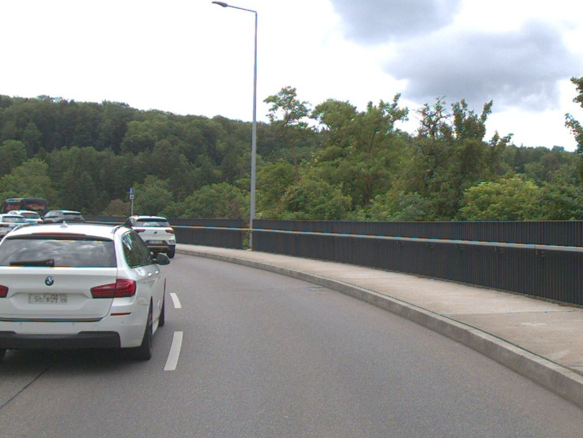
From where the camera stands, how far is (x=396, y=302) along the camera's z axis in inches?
556

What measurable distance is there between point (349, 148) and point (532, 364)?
3318 cm

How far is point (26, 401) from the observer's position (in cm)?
745

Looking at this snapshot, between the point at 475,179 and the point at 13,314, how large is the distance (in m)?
20.9

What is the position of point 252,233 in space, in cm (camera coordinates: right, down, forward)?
(-201, 72, 4396)

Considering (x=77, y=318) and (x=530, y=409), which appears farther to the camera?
(x=77, y=318)

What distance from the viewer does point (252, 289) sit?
18945mm

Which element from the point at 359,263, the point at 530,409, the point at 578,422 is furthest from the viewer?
the point at 359,263

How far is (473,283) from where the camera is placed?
17810 millimetres

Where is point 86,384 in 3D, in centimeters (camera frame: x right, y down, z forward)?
(-195, 151, 817)

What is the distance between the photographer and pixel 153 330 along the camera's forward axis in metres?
9.63

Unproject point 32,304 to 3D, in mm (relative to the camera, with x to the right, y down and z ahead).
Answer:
(-2382, 753, 7876)

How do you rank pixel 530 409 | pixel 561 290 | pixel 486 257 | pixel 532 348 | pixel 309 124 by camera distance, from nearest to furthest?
pixel 530 409 → pixel 532 348 → pixel 561 290 → pixel 486 257 → pixel 309 124

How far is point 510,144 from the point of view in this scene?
27.4m

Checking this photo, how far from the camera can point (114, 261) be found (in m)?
8.22

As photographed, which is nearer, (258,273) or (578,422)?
(578,422)

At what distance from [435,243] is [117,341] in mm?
13376

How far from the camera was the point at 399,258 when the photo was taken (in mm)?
22793

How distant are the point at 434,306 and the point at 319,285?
7053 millimetres

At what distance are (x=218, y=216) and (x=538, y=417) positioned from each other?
43304mm

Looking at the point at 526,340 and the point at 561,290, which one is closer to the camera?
the point at 526,340

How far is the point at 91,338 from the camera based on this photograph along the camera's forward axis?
25.6 feet

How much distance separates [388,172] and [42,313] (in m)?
31.4
